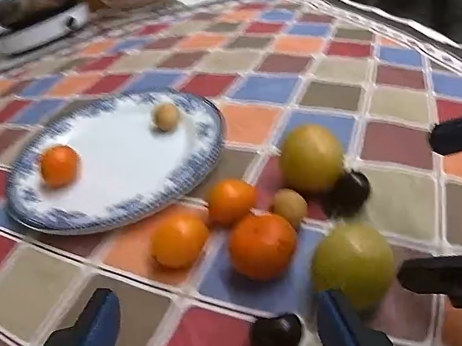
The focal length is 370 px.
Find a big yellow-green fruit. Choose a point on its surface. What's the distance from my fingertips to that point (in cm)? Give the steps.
Where the fingertips would meet: pixel (217, 296), depth ≈ 13.1 cm
Big yellow-green fruit: pixel (310, 162), depth ≈ 24.7 cm
Ahead = object depth − fingertip depth = 24.7 − 13.1 = 11.6 cm
Right of the fingertips ≈ 6.4 cm
Down from the fingertips ≈ -6.1 cm
Straight-line distance = √(ahead² + right² + down²) = √(11.6² + 6.4² + (-6.1)²) = 14.6 cm
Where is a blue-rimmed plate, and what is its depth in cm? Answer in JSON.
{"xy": [133, 170], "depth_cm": 32.3}
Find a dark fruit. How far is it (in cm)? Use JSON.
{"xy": [274, 338], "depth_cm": 17.4}
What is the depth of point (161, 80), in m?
0.47
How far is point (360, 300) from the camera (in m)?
0.18
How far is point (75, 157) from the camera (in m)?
0.32
